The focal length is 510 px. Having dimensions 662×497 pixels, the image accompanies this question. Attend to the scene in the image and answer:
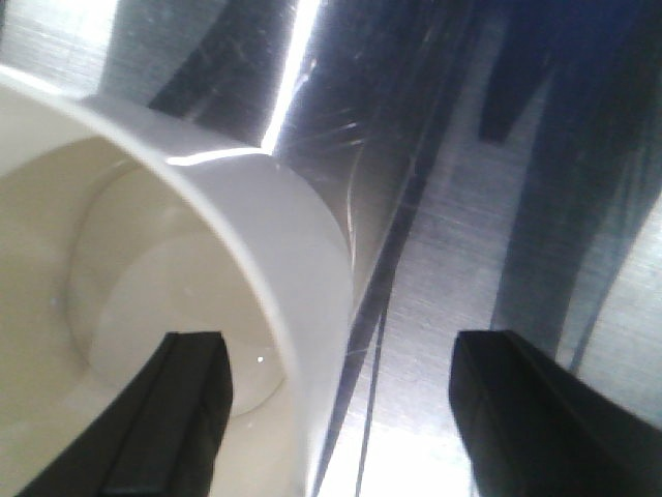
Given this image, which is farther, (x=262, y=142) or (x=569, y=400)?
(x=262, y=142)

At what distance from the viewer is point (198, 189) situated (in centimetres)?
6.8

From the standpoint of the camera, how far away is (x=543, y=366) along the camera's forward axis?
9.2 cm

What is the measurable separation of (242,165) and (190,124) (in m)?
0.080

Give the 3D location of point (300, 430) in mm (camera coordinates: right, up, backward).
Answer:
(-9, -57, -147)

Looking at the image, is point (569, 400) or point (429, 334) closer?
point (569, 400)

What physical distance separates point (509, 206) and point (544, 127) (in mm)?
28

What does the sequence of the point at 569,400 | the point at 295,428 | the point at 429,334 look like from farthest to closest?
1. the point at 429,334
2. the point at 295,428
3. the point at 569,400

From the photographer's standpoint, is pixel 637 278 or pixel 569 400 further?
pixel 637 278

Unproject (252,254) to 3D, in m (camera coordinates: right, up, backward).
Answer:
(-0.011, -0.003, -0.070)

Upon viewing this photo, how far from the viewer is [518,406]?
0.084m

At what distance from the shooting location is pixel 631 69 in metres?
0.166

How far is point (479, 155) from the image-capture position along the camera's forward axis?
6.81 inches

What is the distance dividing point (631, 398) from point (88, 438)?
0.566ft

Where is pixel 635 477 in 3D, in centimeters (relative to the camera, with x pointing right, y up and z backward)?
(3.7, -3.0, -6.2)

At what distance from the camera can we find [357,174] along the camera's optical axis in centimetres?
17.8

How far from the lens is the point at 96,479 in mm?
67

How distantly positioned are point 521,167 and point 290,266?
0.117 m

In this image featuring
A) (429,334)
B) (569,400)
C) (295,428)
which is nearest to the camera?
(569,400)

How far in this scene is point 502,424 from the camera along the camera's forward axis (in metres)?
0.081

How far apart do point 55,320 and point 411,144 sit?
0.140m

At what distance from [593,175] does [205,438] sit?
0.145 m

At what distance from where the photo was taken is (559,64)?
16.7cm
